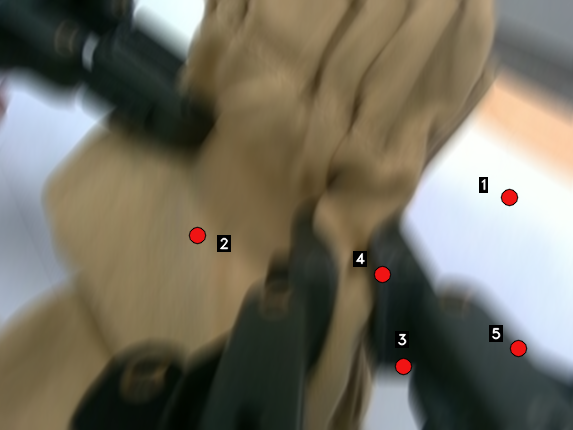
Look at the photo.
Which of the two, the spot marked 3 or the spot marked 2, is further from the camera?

the spot marked 2

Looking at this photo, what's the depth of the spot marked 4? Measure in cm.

7.8 cm

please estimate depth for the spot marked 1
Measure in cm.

25.1 cm

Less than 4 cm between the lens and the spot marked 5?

no

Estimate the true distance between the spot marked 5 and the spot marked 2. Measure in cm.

8.5 cm

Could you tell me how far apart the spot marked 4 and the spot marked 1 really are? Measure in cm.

21.7 cm

